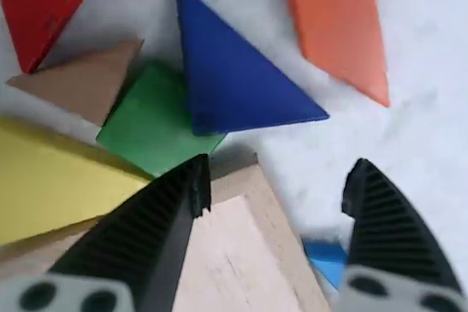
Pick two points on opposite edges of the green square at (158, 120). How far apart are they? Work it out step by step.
Real size ≈ 3.6 cm
Opposite edges: (120, 97), (211, 152)
Apparent size = √((211 - 120)² + (152 - 97)²) = 106 px
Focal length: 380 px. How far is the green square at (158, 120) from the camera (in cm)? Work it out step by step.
Depth = focal length × real size / apparent size = 380 × 3.6 / 106 = 12.9 cm
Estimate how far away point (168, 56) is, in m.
0.130
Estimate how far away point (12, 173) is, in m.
0.137
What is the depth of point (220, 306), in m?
0.170
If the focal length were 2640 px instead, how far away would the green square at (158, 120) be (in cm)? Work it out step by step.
Depth = focal length × real size / apparent size = 2640 × 3.6 / 106 = 89.7 cm
